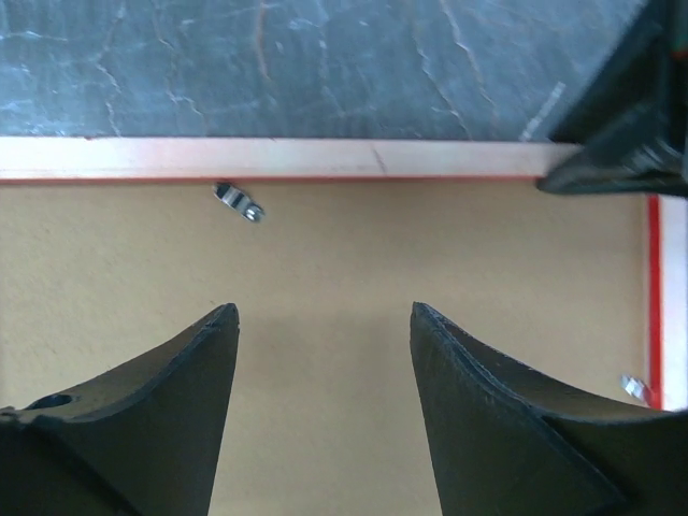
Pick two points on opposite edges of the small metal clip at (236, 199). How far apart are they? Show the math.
Actual size ≈ 2.2 cm
Opposite edges: (216, 185), (261, 216)
Size in pixels = √((261 - 216)² + (216 - 185)²) = 55 px
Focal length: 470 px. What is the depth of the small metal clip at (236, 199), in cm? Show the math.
Depth = focal length · actual size / size in pixels = 470 · 2.2 / 55 = 18.8 cm
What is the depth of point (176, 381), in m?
0.089
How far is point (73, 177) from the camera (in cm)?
17.4
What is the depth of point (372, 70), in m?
0.214
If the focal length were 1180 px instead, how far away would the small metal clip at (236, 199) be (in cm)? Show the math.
Depth = focal length · actual size / size in pixels = 1180 · 2.2 / 55 = 47.2 cm
